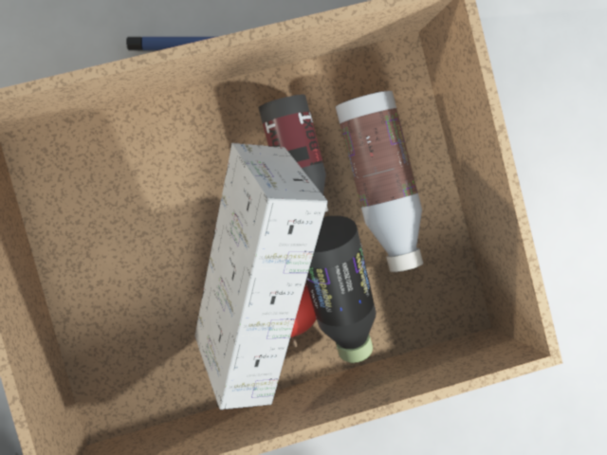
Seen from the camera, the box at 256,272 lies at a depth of 43.2 cm.
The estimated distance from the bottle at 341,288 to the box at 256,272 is 9.2 cm.
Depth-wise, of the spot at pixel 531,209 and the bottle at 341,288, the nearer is the bottle at 341,288.
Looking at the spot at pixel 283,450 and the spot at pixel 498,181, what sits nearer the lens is the spot at pixel 498,181.
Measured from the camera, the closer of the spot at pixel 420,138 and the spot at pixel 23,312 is the spot at pixel 23,312.
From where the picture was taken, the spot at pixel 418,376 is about 53.5 cm away.
